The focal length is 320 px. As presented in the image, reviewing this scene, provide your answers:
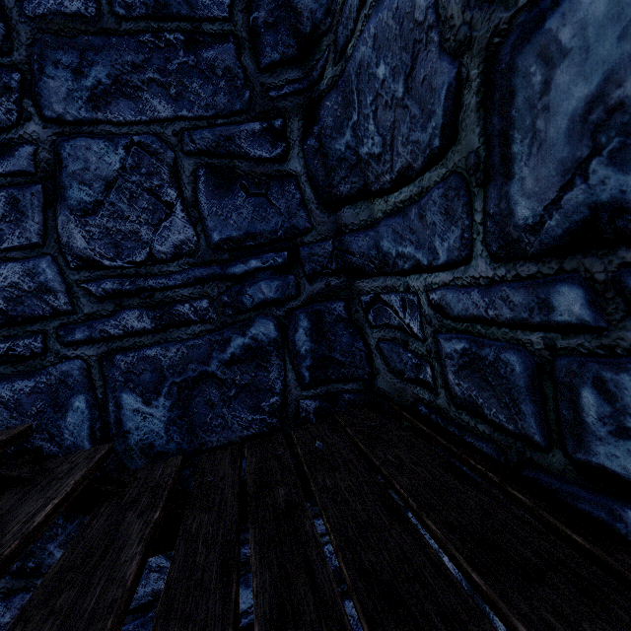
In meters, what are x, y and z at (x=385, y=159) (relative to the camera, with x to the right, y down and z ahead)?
(0.35, -0.78, 1.57)

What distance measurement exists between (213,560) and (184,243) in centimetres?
168

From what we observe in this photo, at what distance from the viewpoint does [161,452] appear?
2.03 meters

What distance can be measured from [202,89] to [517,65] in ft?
6.22

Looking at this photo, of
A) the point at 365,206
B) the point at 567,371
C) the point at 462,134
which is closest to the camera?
the point at 567,371

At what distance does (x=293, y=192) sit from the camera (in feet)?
7.03

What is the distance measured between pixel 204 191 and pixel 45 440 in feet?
5.88

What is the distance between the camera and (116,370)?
1.96 meters

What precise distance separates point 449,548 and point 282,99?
2491 mm

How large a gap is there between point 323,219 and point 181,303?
1083mm

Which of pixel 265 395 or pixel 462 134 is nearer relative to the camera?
pixel 462 134

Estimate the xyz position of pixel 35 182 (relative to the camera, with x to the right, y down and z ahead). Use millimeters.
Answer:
(-1633, -772, 1837)

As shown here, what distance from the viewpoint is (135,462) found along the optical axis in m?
2.00

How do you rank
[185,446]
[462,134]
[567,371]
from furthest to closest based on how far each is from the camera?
1. [185,446]
2. [462,134]
3. [567,371]

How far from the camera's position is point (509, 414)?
45.5 inches

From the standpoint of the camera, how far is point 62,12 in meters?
1.84

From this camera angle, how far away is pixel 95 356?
6.33 feet

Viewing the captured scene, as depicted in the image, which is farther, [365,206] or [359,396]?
[359,396]

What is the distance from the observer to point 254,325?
84.0 inches

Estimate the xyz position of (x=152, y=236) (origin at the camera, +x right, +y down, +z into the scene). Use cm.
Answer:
(-102, -50, 198)

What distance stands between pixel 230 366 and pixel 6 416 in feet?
4.22

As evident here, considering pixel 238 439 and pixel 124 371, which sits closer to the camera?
pixel 124 371

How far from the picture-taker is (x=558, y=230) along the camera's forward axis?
83 centimetres
